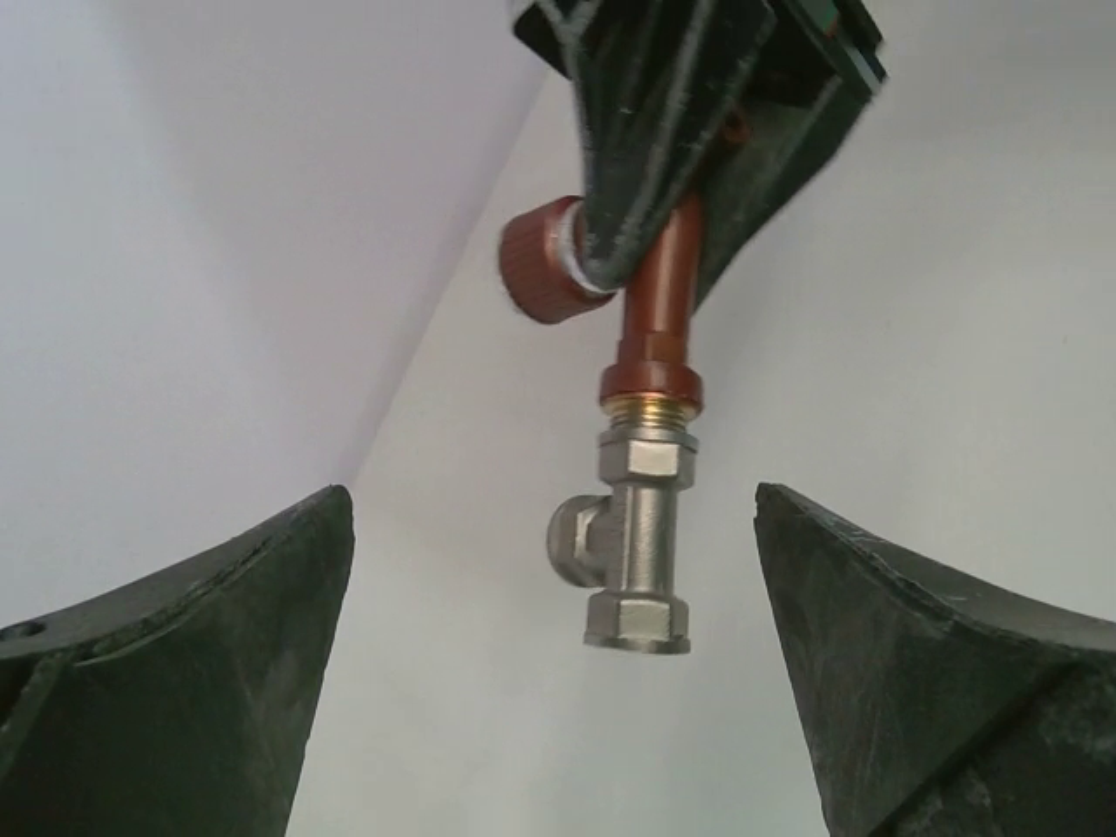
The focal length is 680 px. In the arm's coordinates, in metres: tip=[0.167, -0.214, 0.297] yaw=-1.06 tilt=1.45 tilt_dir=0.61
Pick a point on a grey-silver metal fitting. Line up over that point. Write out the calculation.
Grey-silver metal fitting: at (644, 543)
Spot straight below the gripper: (594, 524)
Gap right in the image ~ 0.014 m
Gap up in the image ~ -0.008 m
Image right, in the arm's axes = (cos(yaw), sin(yaw)) = (cos(-1.06), sin(-1.06)) = (0.489, -0.872)
Image up, in the arm's axes = (-sin(yaw), cos(yaw)) = (0.872, 0.489)
Move = gap right * image right + gap up * image up = 0.014 * (0.489, -0.872) + (-0.008) * (0.872, 0.489) = (0.000, -0.016) m
New position = tip + move = (0.167, -0.214) + (0.000, -0.016) = (0.167, -0.230) m
Length of the move = sqrt(0.000**2 + (-0.016)**2) = 0.016 m
Already lined up (within 0.02 m)? 0.016 < 0.02, so yes
